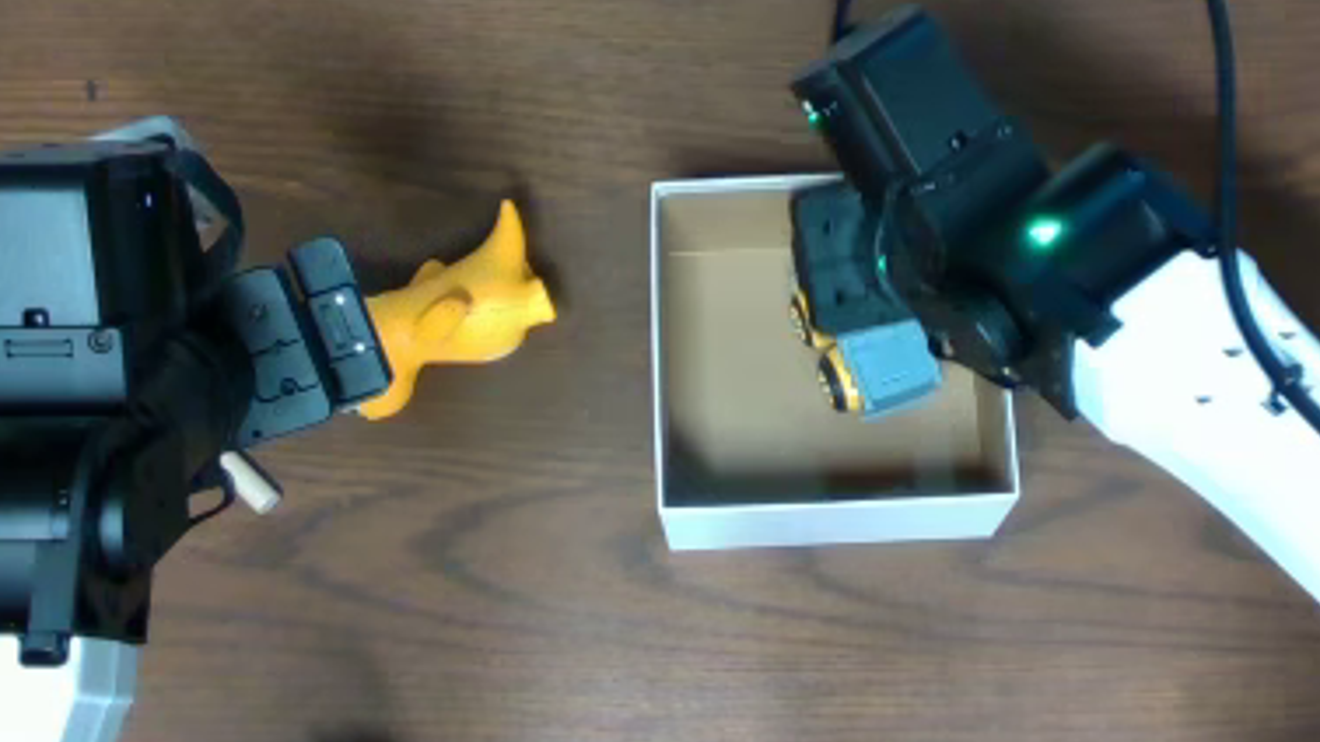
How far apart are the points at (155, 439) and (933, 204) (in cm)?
27.5
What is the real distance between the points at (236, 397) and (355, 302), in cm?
6.3
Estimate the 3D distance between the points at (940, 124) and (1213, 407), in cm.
14.8
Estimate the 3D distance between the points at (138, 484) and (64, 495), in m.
0.024
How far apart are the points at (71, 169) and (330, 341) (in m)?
0.171
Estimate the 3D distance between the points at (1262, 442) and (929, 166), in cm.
15.9
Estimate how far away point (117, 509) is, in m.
0.443
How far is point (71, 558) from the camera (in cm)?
42.8
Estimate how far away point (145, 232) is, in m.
0.503
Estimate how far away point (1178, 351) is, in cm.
49.8
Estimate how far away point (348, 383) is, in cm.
63.4
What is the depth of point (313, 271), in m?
0.631
